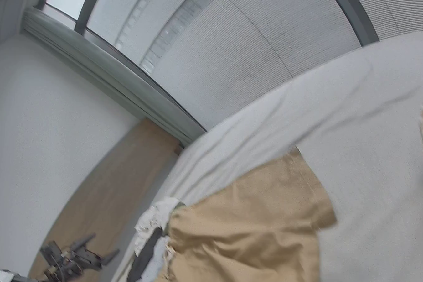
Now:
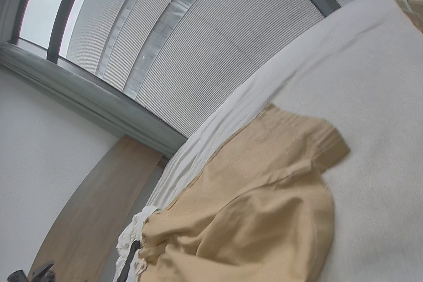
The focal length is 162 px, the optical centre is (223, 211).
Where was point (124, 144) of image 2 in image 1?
[144, 126]
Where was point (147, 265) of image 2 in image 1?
[175, 253]
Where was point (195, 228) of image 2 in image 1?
[229, 238]
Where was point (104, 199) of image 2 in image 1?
[120, 179]
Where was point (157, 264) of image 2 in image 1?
[186, 254]
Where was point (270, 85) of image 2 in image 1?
[298, 120]
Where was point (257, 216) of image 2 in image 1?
[277, 246]
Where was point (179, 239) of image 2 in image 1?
[215, 243]
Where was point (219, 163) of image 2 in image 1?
[248, 186]
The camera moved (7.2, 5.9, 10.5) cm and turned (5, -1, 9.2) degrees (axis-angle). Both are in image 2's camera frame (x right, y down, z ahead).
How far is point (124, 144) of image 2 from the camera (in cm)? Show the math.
In image 1: (144, 126)
Lens distortion: too large to triangulate
Depth ≈ 116.7 cm
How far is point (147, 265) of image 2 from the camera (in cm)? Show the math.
In image 1: (175, 253)
Lens distortion: too large to triangulate
Depth ≈ 35.5 cm
